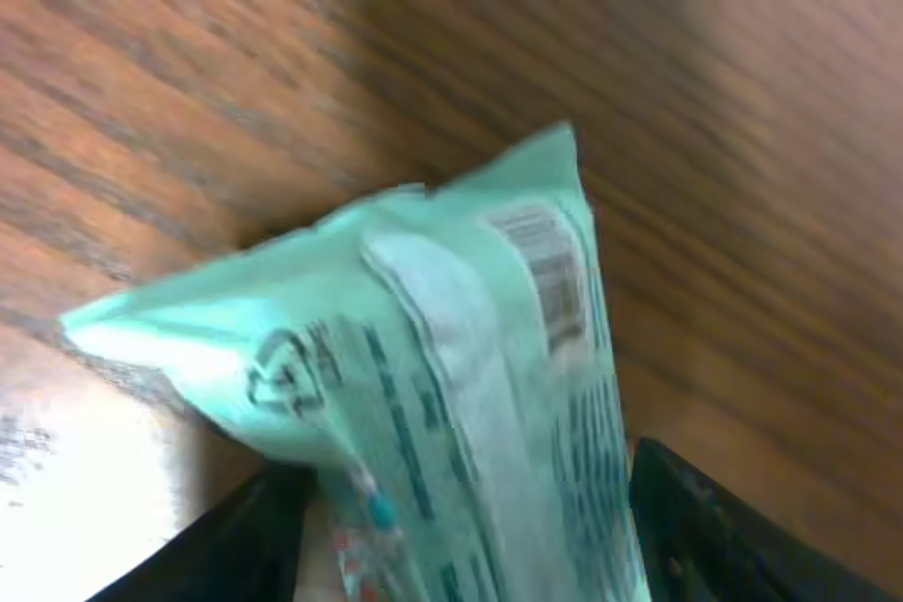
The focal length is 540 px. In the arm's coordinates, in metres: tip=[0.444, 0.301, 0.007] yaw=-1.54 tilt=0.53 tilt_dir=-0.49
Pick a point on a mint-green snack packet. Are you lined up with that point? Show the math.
Mint-green snack packet: at (452, 368)
Spot straight below the gripper: (445, 498)
Gap right in the picture ~ -0.007 m
Gap up in the picture ~ 0.025 m
Picture right, in the arm's axes = (cos(yaw), sin(yaw)) = (cos(-1.54), sin(-1.54)) = (0.031, -1.000)
Picture up, in the arm's axes = (-sin(yaw), cos(yaw)) = (1.000, 0.031)
Move = gap right * picture right + gap up * picture up = -0.007 * (0.031, -1.000) + 0.025 * (1.000, 0.031) = (0.025, 0.008) m
Target = tip + move = (0.444, 0.301) + (0.025, 0.008) = (0.469, 0.309) m
Length of the move = sqrt(0.025**2 + 0.008**2) = 0.026 m
Lined up (within 0.02 m)? 0.026 >= 0.02, so no
